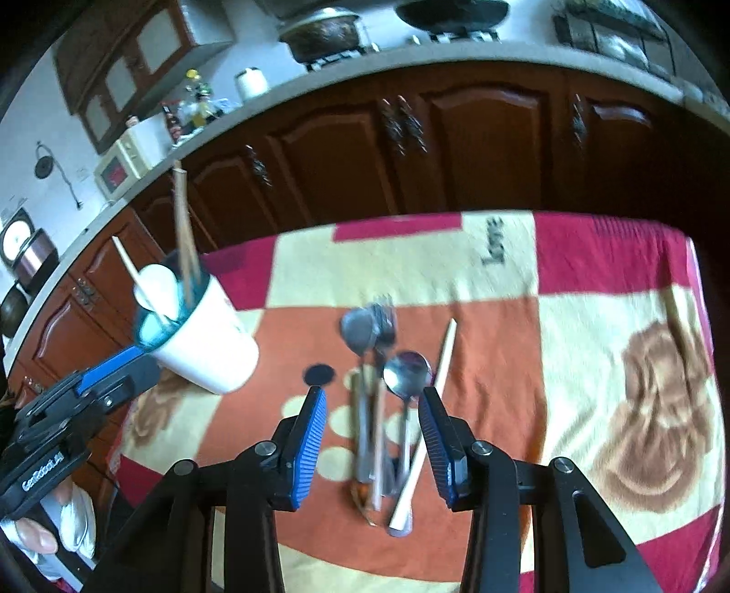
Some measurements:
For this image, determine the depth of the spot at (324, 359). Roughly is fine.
294 mm

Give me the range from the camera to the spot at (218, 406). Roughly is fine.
294 mm

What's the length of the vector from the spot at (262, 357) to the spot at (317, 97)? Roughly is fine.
594 mm

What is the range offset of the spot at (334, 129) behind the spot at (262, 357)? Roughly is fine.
238 mm

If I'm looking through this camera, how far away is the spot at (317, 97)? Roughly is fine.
492 mm

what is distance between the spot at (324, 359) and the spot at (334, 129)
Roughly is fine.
576 mm

